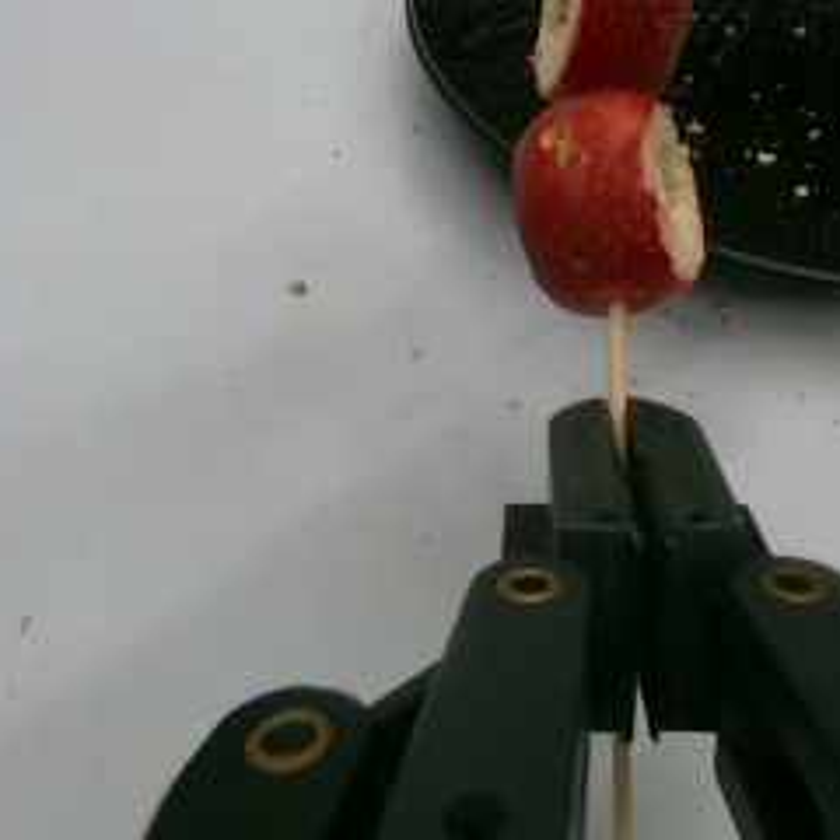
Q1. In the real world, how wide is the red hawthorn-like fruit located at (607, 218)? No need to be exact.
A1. Approximately 0.02 meters

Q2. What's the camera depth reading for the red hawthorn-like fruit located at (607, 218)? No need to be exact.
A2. Approximately 0.08 meters

